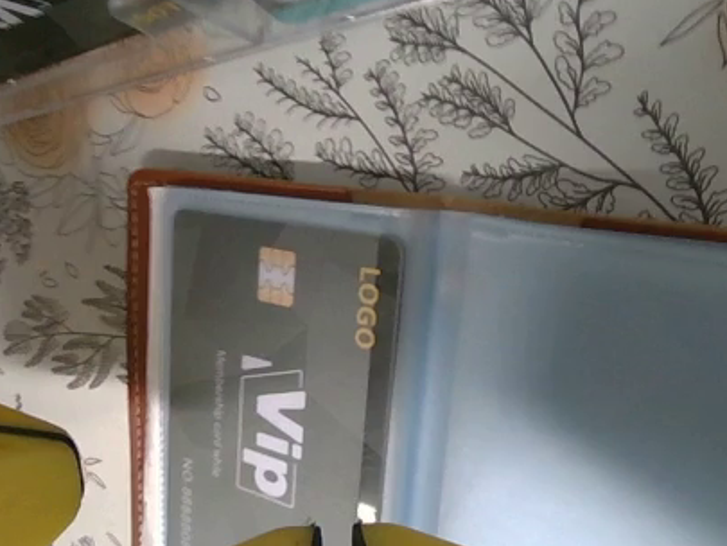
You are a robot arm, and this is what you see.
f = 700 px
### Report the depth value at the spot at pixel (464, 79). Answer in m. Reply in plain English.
Depth: 0.125 m.

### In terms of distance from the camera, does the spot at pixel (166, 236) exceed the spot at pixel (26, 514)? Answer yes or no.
Yes

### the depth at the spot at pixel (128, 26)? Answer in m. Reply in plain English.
Somewhere near 0.149 m.

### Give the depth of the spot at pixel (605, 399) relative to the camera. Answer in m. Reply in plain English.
About 0.120 m.

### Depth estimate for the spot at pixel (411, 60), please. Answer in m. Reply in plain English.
It's about 0.129 m away.

